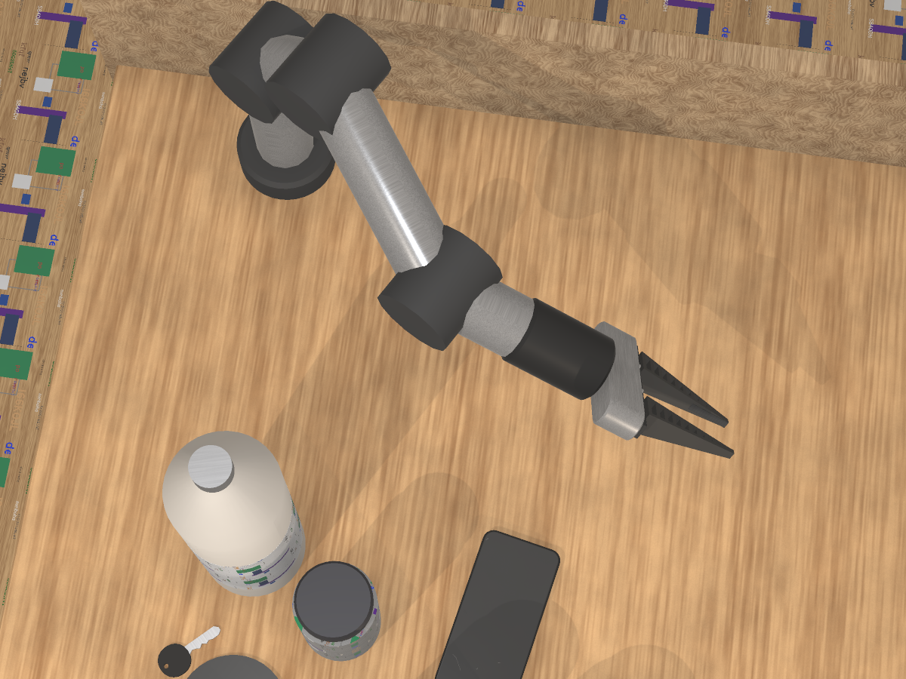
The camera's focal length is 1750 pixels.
Q: Between the key at (182, 654) and the bottle at (235, 512), which is at greater depth?
A: The key.
Q: What's the z-distance of the point at (645, 412) from the camera? In feet, please.
A: 4 ft.
Q: How far from the camera would you say the point at (504, 636) is? In feet, please.
A: 5 ft.
Q: Measure how far the key at (182, 654) and the bottle at (235, 512) are from each other. In feet, please.
A: 1 ft.
Q: Tell me if the jar at (337, 610) is nearer to the camera than 9.8 ft. Return a boolean.
A: True
Q: Work out how far the point at (374, 637) is from the camera's viewpoint. In feet, please.
A: 5 ft.
